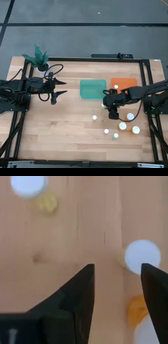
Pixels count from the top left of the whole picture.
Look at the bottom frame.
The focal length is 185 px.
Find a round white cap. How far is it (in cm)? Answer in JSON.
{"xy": [142, 255], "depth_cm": 13.3}
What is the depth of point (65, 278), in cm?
18.9
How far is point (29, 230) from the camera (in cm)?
19.4
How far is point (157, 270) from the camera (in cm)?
9.6
